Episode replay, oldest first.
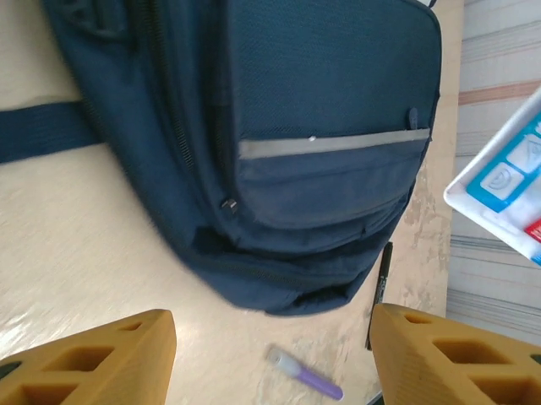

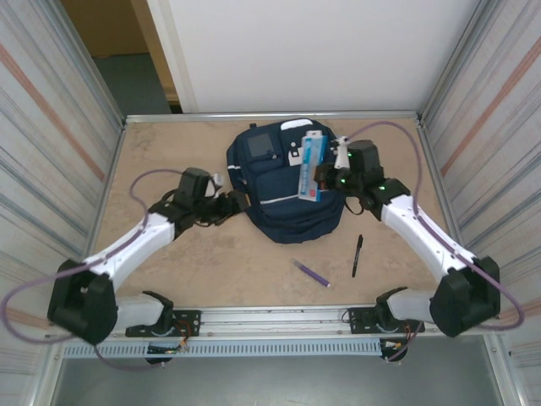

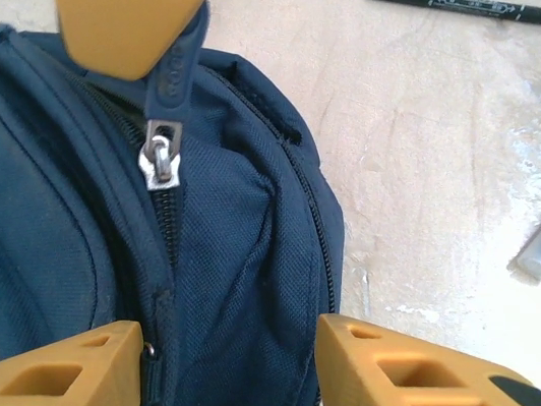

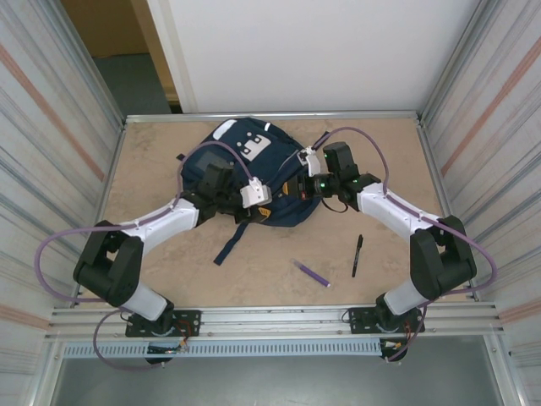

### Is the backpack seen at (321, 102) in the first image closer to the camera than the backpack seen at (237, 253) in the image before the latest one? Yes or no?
No

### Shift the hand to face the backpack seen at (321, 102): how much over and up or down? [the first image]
3 centimeters right, then 4 centimeters up

